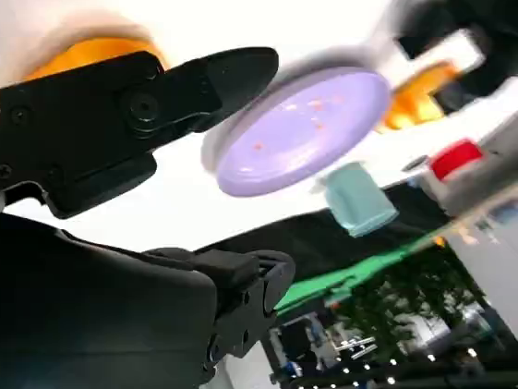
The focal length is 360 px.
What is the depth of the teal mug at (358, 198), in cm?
57.1
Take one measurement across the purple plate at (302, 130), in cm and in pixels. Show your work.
Real span ≈ 18.6 cm
Opposite edges: (220, 188), (384, 80)
Span in pixels = √((384 - 220)² + (188 - 80)²) = 196 px
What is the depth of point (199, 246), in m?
0.620
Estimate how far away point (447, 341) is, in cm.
412.4
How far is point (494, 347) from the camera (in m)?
3.847
